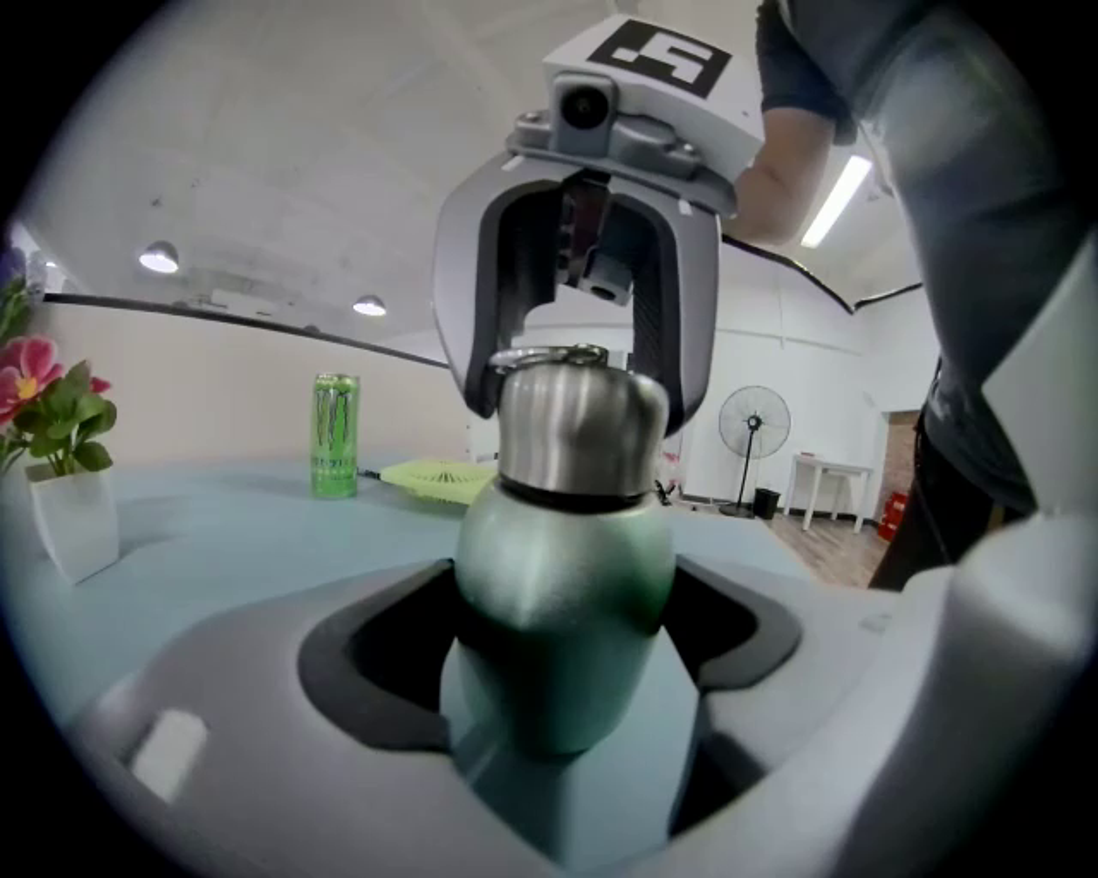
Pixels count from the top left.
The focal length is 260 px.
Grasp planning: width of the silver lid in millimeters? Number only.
53
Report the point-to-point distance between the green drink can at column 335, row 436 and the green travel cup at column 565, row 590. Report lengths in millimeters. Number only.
318
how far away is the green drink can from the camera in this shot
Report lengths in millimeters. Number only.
256
